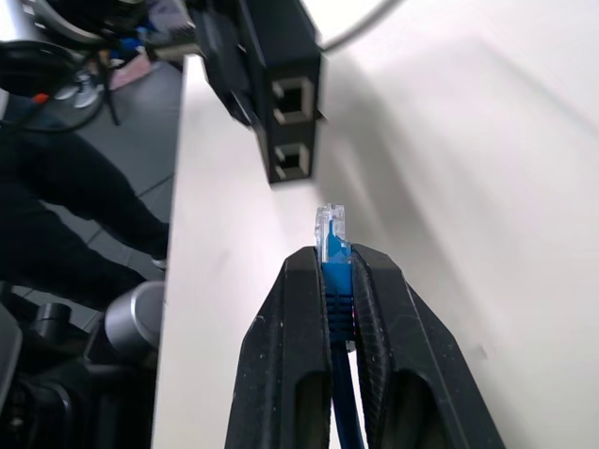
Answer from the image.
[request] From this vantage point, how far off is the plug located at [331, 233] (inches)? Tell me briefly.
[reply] From the lens, the plug located at [331, 233] is about 3.7 in away.
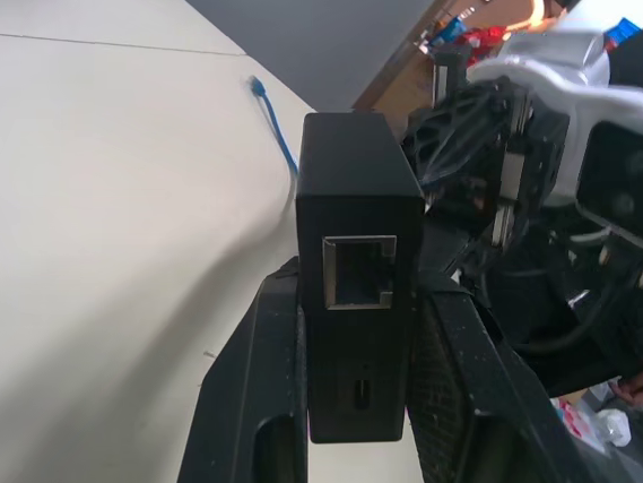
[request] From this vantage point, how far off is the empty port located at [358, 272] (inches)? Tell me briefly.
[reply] From the lens, the empty port located at [358, 272] is about 2.9 in away.
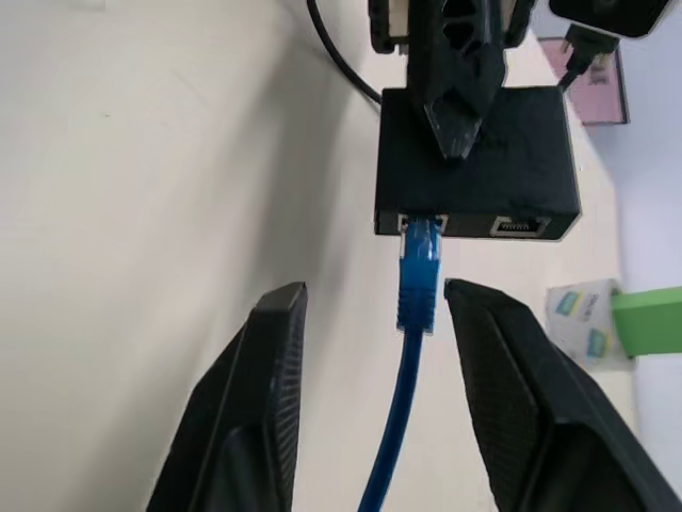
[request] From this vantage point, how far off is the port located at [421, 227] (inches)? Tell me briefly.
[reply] From the lens, the port located at [421, 227] is about 4.8 in away.
